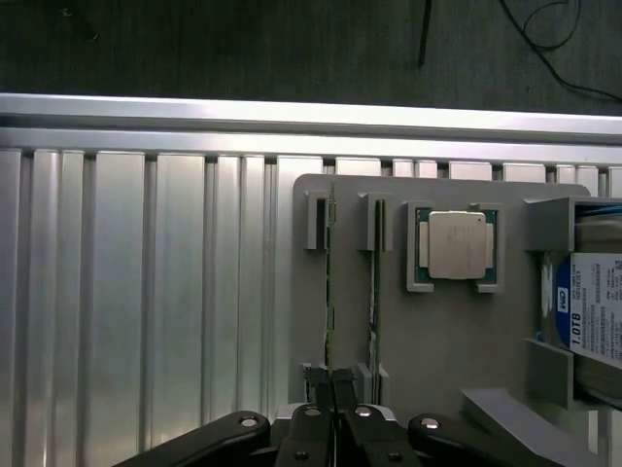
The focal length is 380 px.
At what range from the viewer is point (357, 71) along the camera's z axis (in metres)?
1.13

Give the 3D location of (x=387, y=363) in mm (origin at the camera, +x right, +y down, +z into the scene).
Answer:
(51, 83, 252)

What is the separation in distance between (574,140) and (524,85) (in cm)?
107.7

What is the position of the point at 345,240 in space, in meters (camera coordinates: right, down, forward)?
(0.023, 0.002, 0.253)

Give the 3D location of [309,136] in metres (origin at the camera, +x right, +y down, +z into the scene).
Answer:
(-0.001, -0.070, 0.263)

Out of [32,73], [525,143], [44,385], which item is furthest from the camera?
[32,73]

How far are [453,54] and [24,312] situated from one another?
1255 millimetres

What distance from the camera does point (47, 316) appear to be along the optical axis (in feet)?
0.81

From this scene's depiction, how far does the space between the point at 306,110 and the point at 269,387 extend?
0.19m

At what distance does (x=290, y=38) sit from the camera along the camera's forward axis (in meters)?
1.12

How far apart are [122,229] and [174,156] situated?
5.9 cm

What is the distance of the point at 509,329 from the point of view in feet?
0.85

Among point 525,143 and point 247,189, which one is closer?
point 247,189

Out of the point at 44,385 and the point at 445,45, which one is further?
the point at 445,45

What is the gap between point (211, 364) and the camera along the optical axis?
0.833 feet

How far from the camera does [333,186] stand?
0.829 ft

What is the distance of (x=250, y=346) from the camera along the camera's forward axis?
0.26 meters

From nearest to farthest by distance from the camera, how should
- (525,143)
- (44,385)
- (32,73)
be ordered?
(44,385), (525,143), (32,73)

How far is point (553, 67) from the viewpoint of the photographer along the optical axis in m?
1.18

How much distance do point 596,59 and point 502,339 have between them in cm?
135.9

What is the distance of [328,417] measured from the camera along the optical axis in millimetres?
106

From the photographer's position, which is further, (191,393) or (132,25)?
(132,25)

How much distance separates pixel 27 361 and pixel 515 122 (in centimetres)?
36.9
